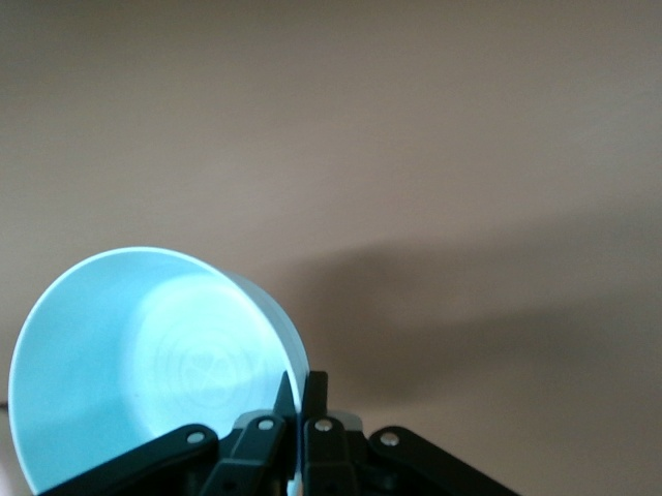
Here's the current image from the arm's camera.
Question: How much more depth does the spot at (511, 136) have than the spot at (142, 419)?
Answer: The range offset of the spot at (511, 136) beyond the spot at (142, 419) is 103 mm.

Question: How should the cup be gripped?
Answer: Gently, by pinching its rim.

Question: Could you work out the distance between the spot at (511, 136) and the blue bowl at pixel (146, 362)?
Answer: Between the spot at (511, 136) and the blue bowl at pixel (146, 362), the distance is 270 mm.

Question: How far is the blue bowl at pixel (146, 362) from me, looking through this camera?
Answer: The camera is separated from the blue bowl at pixel (146, 362) by 182 mm.

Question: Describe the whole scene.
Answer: A light blue, round, open container is pinched at its rim between the black fingers of a gripper. The open end faces the camera, and its inside looks empty and brightly lit. Behind it is a plain beige-grey surface with a soft, dark shadow to the right.

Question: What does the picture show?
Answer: A black gripper is holding a light blue cup by its rim in front of a plain beige-grey surface.

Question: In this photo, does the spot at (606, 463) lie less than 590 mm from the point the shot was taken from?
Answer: Yes

